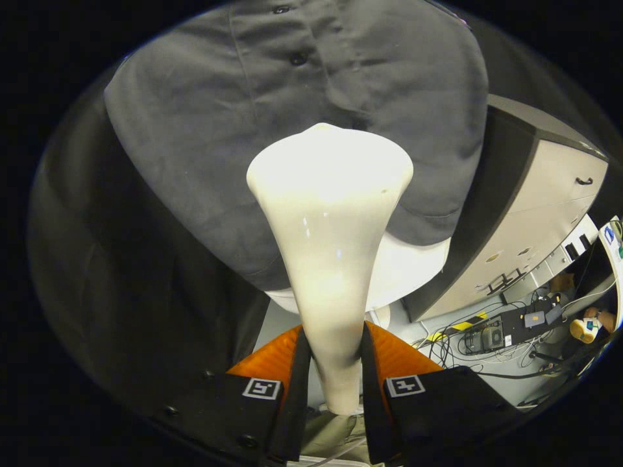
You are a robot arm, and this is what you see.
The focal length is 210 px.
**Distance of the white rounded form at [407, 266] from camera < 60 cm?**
Yes

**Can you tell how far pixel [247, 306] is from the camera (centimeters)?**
Around 141.9 cm.

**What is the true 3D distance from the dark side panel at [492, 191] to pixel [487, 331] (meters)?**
It comes to 0.959 m.

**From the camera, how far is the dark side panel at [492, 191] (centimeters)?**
That's 23.8 cm.

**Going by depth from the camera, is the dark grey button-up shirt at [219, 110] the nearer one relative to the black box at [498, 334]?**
Yes

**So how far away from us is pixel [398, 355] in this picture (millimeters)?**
It's roughly 87 mm from the lens.

